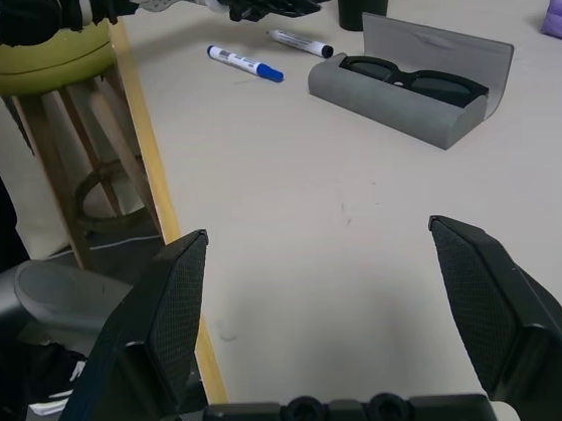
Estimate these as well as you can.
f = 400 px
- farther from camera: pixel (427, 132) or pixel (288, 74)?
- Pixel (288, 74).
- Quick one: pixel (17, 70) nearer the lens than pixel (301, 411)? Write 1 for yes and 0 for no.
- 0
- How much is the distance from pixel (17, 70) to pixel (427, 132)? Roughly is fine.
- Around 814 mm.
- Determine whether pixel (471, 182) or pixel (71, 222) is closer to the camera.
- Pixel (471, 182).
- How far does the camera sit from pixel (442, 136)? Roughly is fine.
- Around 307 mm.
